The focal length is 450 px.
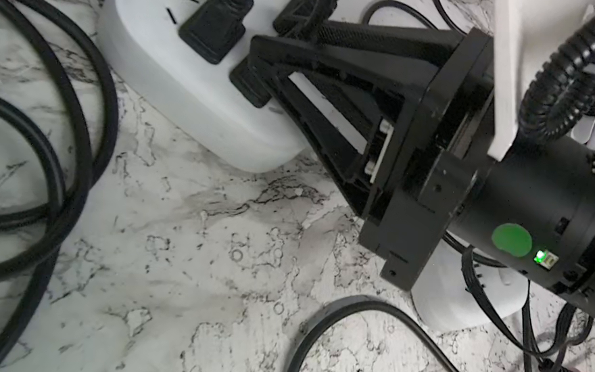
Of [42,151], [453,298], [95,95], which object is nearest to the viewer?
[42,151]

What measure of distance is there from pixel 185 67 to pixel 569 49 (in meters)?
0.143

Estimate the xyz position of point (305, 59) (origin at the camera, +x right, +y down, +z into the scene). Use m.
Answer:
(0.005, -0.042, 0.168)

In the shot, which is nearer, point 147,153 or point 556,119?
point 556,119

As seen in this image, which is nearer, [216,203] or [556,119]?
[556,119]

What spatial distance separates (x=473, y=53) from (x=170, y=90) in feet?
0.396

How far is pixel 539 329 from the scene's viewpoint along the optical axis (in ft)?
1.080

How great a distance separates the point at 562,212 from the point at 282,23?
0.424ft

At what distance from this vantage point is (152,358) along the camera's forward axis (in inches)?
7.45

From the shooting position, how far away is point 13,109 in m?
0.185

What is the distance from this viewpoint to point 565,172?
139mm

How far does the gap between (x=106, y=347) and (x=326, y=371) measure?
0.094 m

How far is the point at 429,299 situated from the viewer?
251 millimetres

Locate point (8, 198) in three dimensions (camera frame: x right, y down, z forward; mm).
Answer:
(-91, 4, 183)

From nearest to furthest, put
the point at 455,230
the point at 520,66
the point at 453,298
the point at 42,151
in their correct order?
the point at 520,66
the point at 455,230
the point at 42,151
the point at 453,298

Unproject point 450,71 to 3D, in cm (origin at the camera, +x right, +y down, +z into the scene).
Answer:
(5.2, -3.6, 14.6)

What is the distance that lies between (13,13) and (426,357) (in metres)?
0.240

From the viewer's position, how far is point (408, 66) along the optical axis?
15.2cm

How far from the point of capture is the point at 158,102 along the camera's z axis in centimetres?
21.2

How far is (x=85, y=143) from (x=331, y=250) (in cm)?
11.6

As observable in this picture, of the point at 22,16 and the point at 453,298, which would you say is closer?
the point at 22,16

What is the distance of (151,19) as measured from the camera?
0.633 feet

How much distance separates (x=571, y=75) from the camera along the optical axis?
0.362 feet
